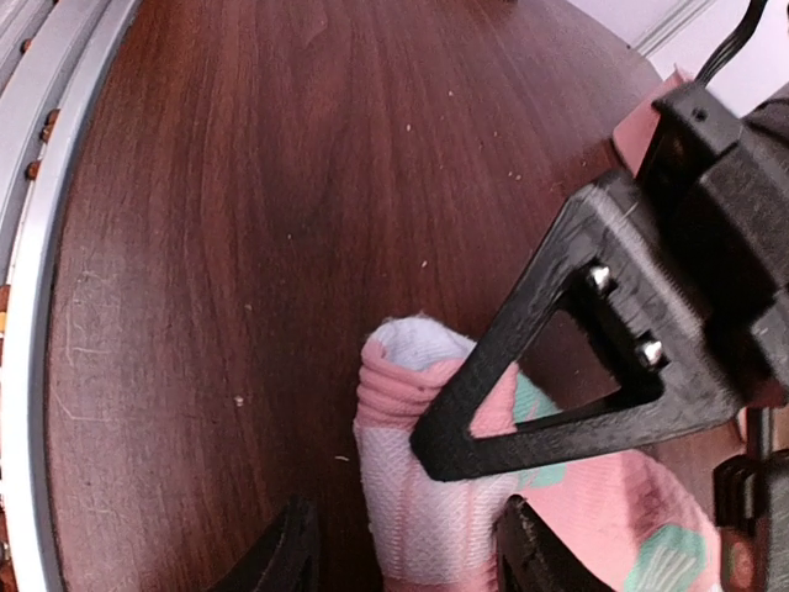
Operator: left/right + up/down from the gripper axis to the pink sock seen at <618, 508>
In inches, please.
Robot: Right by 3.4 in, then down by 1.9 in.
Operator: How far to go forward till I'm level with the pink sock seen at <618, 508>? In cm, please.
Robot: Approx. 3.0 cm.
